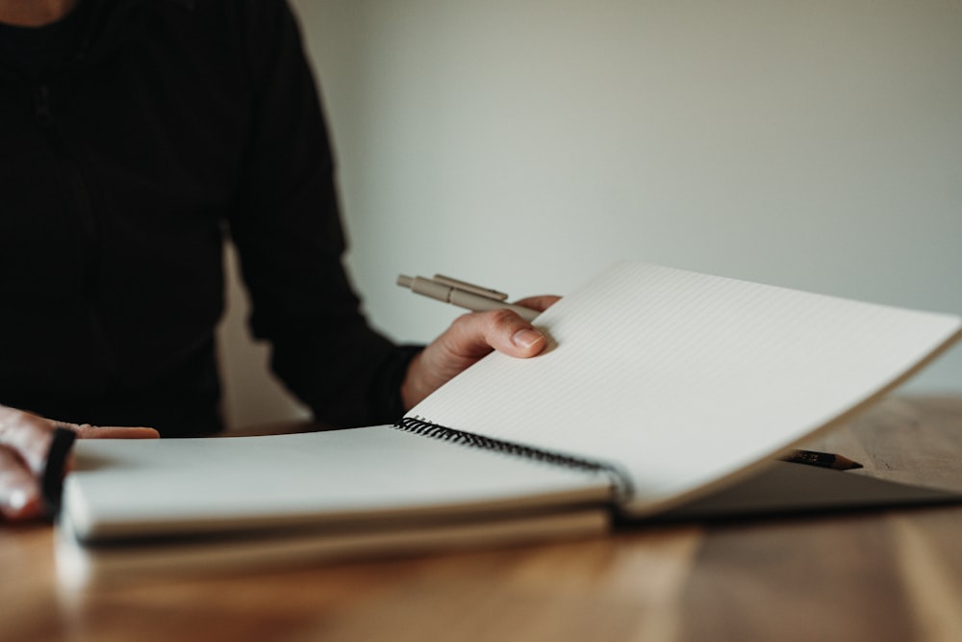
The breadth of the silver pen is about 1 cm.
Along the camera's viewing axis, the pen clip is 59 cm out.
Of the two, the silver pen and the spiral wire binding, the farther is the silver pen.
